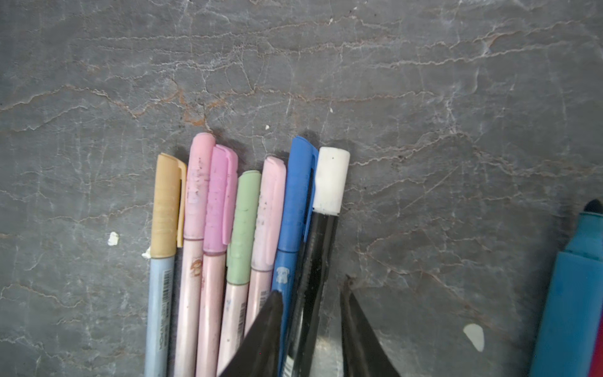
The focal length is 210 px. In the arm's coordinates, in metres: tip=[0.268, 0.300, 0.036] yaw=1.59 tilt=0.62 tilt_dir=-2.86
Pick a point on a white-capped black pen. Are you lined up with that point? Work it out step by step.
White-capped black pen: pixel (317, 244)
Spot straight below the gripper: (312, 294)
Error right in the picture ≈ 0.003 m
Error up in the picture ≈ 0.024 m
Picture right, in the arm's axes = (cos(yaw), sin(yaw)) = (cos(1.59), sin(1.59)) = (-0.019, 1.000)
Picture up, in the arm's axes = (-sin(yaw), cos(yaw)) = (-1.000, -0.019)
Move = error right · picture right + error up · picture up = 0.003 · (-0.019, 1.000) + 0.024 · (-1.000, -0.019) = (-0.024, 0.003) m
Target = tip + move = (0.268, 0.300) + (-0.024, 0.003) = (0.244, 0.303) m
Length of the move = √((-0.024)² + 0.003²) = 0.024 m
Lined up (within 0.02 m)? 0.024 ≥ 0.02, so no
